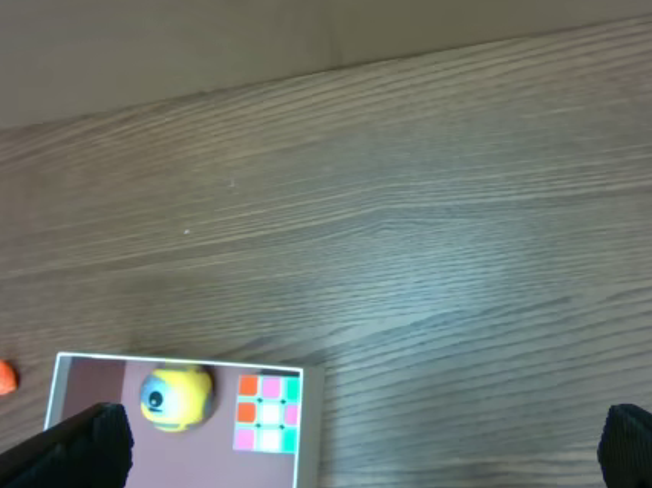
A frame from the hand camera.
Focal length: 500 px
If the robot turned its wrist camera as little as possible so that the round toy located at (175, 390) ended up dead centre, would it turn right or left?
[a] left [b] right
a
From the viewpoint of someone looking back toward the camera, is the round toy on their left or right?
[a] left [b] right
b
